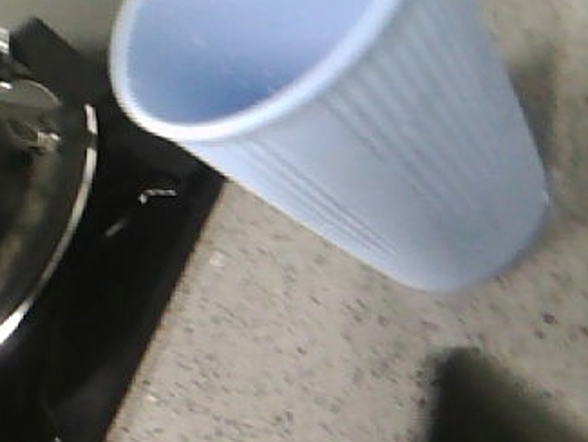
The distance between the lens and point x=194, y=116 is 21.3 cm.
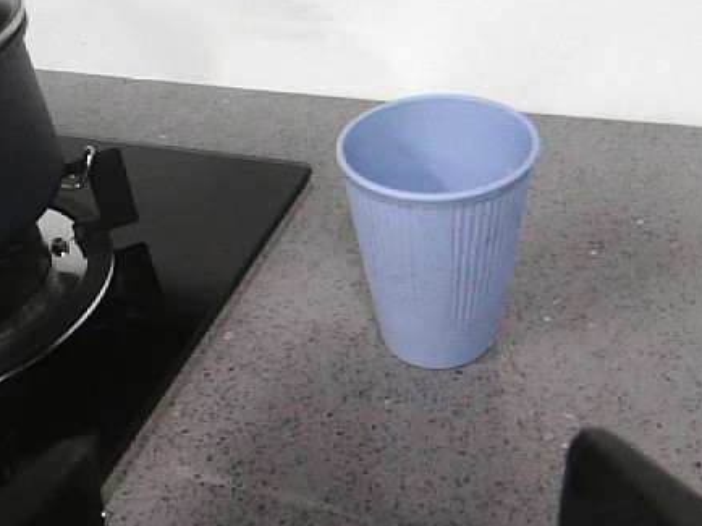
The distance between the lens and point x=115, y=266 is 44.1 cm.
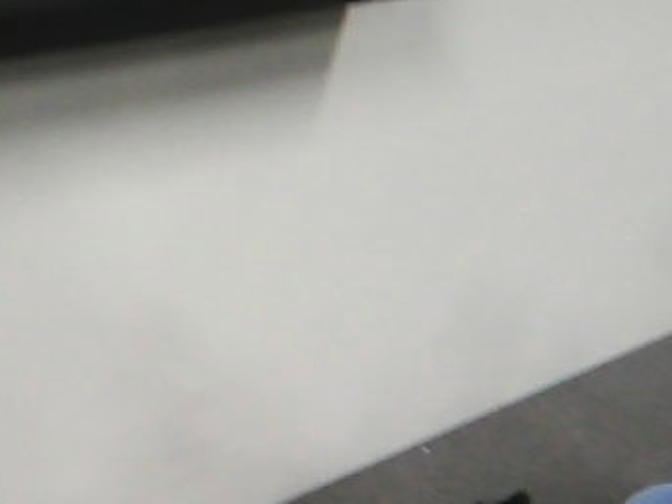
The distance between the lens and point x=125, y=425 is 48.0 cm.
